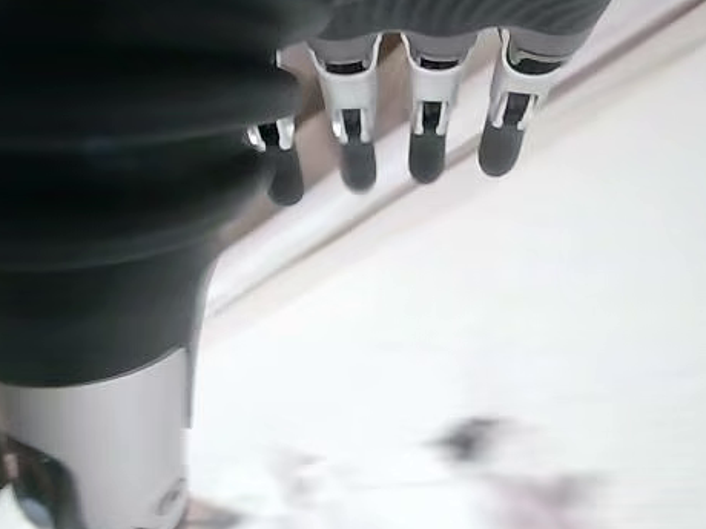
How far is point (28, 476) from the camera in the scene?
0.247 feet

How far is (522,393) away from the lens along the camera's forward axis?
27.7 cm

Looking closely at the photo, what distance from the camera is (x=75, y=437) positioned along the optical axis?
7.0cm

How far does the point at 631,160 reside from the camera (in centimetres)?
40.0

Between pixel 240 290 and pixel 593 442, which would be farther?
pixel 240 290

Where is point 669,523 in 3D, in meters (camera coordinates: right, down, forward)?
(0.121, 0.099, 0.179)

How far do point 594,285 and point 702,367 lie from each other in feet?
0.315

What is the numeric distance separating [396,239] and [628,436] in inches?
16.50

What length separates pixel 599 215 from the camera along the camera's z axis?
0.367 meters

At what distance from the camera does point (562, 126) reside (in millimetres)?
563

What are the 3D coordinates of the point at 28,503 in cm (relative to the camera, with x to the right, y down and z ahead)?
(-5.2, 3.8, 8.0)

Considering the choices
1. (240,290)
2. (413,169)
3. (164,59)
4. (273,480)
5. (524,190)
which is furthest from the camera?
(240,290)

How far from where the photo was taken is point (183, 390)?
79 mm

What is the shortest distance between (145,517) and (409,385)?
28.3 cm

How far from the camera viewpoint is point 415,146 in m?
0.174

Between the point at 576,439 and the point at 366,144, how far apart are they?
0.585 feet

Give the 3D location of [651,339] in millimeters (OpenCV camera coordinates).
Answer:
(158, 39, 248)

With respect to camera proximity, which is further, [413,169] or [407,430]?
[407,430]

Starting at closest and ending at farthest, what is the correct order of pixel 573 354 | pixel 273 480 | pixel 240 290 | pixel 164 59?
pixel 164 59 < pixel 573 354 < pixel 273 480 < pixel 240 290

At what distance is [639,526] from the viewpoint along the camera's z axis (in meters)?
0.186

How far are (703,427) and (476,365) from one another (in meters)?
0.140

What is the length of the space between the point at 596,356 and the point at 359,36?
0.227 metres

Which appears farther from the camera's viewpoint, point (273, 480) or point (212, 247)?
point (273, 480)
